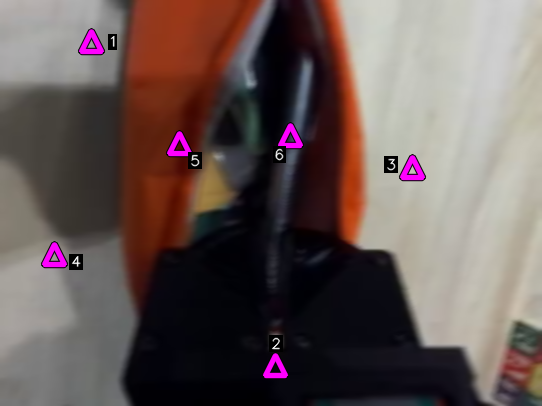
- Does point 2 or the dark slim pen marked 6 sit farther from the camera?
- The dark slim pen marked 6
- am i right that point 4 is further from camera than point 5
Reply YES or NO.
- YES
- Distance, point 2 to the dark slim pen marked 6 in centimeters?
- 12cm
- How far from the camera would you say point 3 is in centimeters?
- 32cm
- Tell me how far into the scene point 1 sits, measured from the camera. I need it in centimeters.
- 21cm
